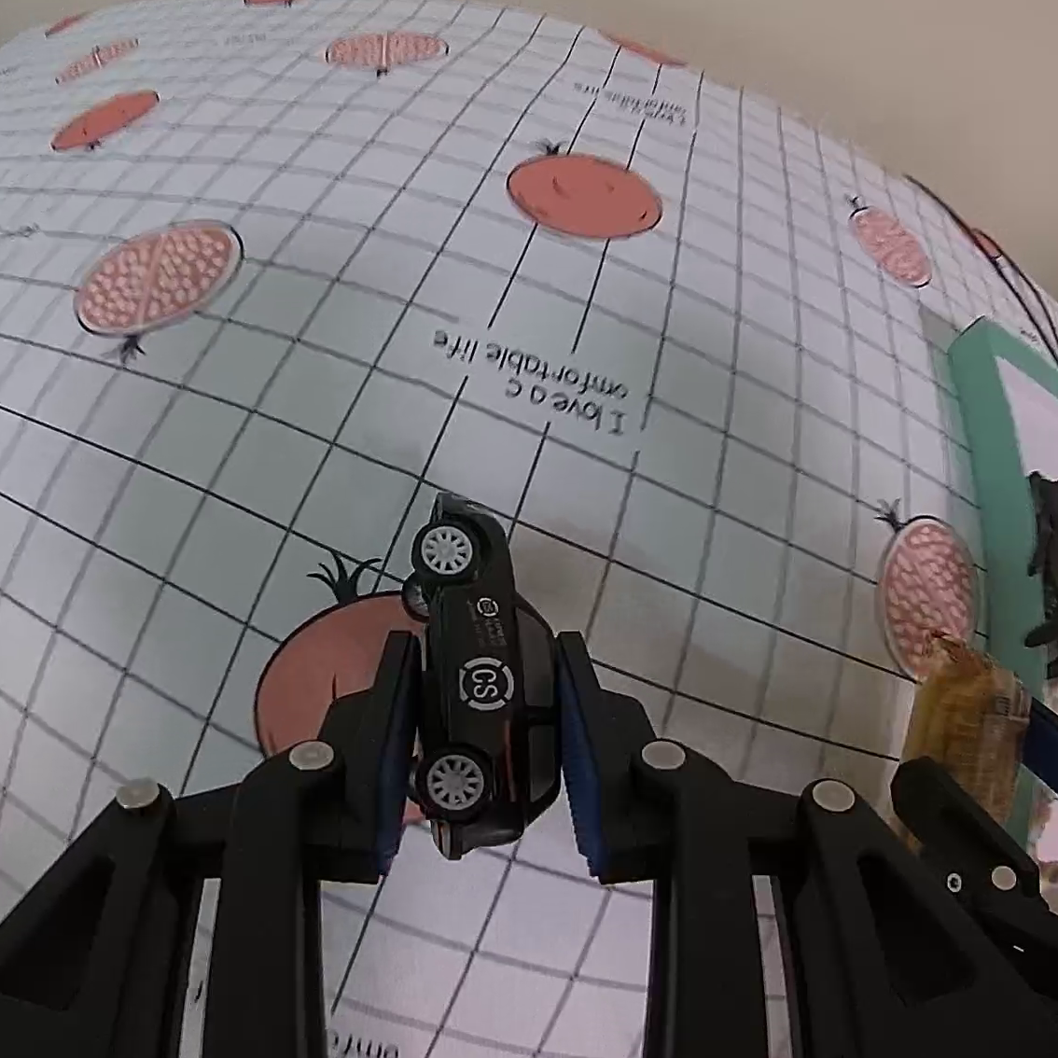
Prompt: What's the minimum gripper opening that fits around the black toy car?
[A] 0.014 m
[B] 0.024 m
Response: [B]

